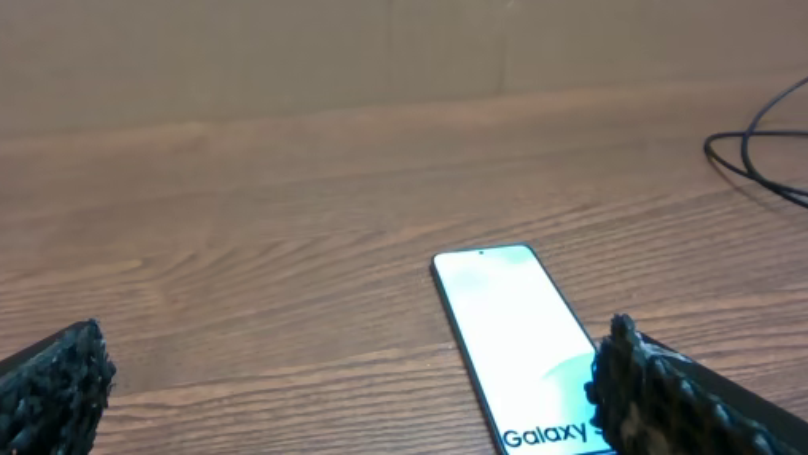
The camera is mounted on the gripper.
How far to the side of the end effector does the phone at (525, 342) lie? Right by 96mm
Would the gripper still be short of the phone at (525, 342) after advancing 200mm in the direction it points? No
